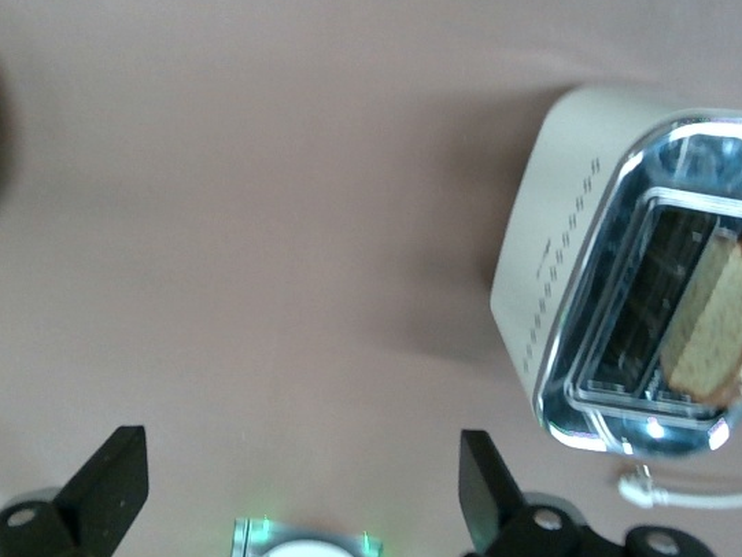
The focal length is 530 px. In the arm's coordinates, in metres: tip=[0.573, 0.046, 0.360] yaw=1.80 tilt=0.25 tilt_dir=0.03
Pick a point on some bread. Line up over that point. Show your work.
Bread: at (713, 320)
Spot straight below the gripper: (347, 174)
Offset right in the image ~ 0.243 m
Offset up in the image ~ -0.054 m
Image right, in the arm's axes = (cos(yaw), sin(yaw)) = (cos(1.80), sin(1.80)) = (-0.227, 0.974)
Image up, in the arm's axes = (-sin(yaw), cos(yaw)) = (-0.974, -0.227)
Move = offset right * image right + offset up * image up = 0.243 * (-0.227, 0.974) + (-0.054) * (-0.974, -0.227) = (-0.003, 0.249) m
New position = tip + move = (0.573, 0.046) + (-0.003, 0.249) = (0.570, 0.295) m
Distance to move = sqrt((-0.003)**2 + 0.249**2) = 0.249 m
Lined up already (within 0.02 m)? 0.249 >= 0.02, so no
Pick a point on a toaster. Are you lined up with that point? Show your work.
Toaster: at (615, 288)
Spot straight below the gripper: (347, 174)
Offset right in the image ~ 0.181 m
Offset up in the image ~ -0.035 m
Image right, in the arm's axes = (cos(yaw), sin(yaw)) = (cos(1.80), sin(1.80)) = (-0.227, 0.974)
Image up, in the arm's axes = (-sin(yaw), cos(yaw)) = (-0.974, -0.227)
Move = offset right * image right + offset up * image up = 0.181 * (-0.227, 0.974) + (-0.035) * (-0.974, -0.227) = (-0.007, 0.184) m
New position = tip + move = (0.573, 0.046) + (-0.007, 0.184) = (0.566, 0.230) m
Distance to move = sqrt((-0.007)**2 + 0.184**2) = 0.184 m
Lined up (within 0.02 m)? 0.184 >= 0.02, so no
